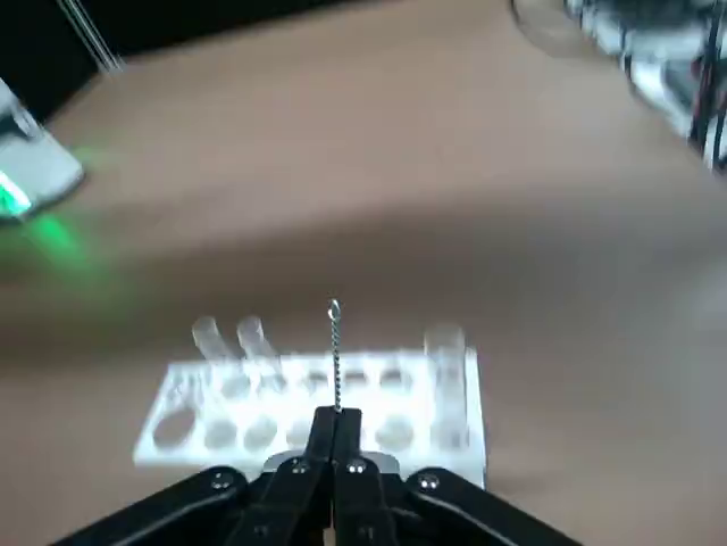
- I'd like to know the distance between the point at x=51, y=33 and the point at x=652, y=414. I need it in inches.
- My estimate is 58.6 in.
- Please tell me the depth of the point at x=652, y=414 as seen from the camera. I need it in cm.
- Around 32.3 cm.
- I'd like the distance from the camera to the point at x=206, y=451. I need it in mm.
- Maybe 275 mm.
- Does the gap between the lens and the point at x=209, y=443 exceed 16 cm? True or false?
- true
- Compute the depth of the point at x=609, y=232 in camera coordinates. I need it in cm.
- It's 45.3 cm away.
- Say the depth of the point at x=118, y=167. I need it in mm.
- That's 804 mm.
